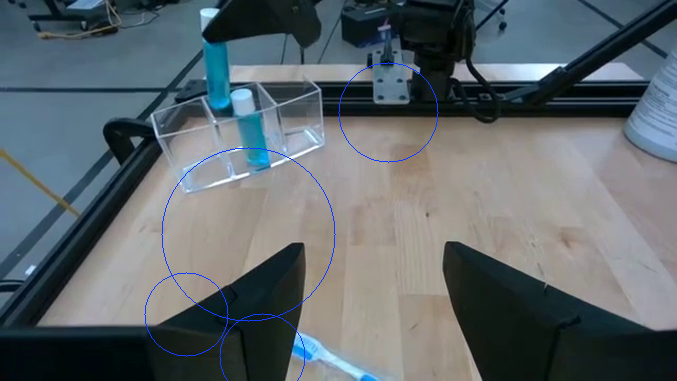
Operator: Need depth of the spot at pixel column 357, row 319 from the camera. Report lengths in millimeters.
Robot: 275 mm from the camera.
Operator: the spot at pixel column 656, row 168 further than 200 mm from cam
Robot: yes
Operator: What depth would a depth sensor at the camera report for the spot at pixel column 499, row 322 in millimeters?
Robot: Somewhere near 75 mm.
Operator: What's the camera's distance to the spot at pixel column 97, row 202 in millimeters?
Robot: It's 361 mm away.
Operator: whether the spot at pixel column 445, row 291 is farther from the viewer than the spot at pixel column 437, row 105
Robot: no
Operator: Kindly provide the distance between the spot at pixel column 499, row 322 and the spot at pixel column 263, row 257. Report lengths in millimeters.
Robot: About 270 mm.
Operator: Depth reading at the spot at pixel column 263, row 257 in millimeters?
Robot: Roughly 321 mm from the viewpoint.
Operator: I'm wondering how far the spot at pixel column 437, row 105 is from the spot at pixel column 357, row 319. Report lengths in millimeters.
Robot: Around 324 mm.
